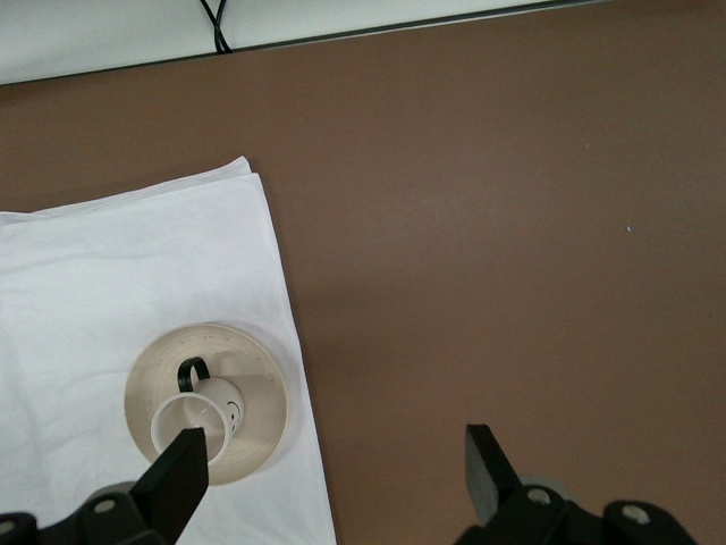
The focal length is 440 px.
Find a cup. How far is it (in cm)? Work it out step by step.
Location: (195, 409)
Opposite edges: (167, 398), (233, 434)
Span in the image = sqrt((233 - 167)^2 + (434 - 398)^2) = 75 px
True span ≈ 9.5 cm
Distance = focal length * true span / span in the image = 440 * 9.5 / 75 = 55.7 cm
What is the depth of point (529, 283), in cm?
60.4
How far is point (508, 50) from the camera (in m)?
0.589
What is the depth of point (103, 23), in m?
0.566
